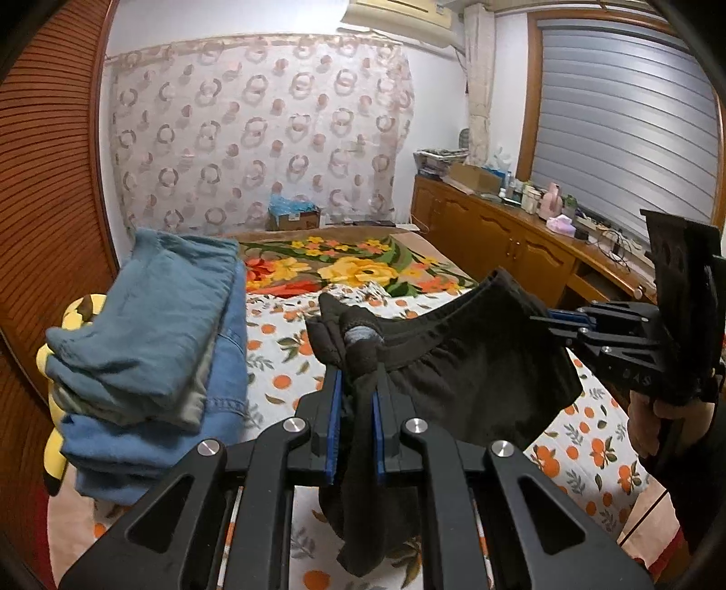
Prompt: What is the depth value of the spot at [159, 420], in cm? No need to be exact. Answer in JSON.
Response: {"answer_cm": 15}

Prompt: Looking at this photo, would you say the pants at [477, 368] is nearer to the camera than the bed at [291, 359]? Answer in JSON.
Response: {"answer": true}

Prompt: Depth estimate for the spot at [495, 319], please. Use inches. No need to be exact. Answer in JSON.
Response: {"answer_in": 7}

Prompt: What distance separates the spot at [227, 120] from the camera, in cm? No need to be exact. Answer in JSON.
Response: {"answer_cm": 142}

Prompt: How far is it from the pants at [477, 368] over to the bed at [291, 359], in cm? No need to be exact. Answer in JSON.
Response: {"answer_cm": 22}

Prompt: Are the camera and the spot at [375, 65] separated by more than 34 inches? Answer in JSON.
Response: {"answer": true}

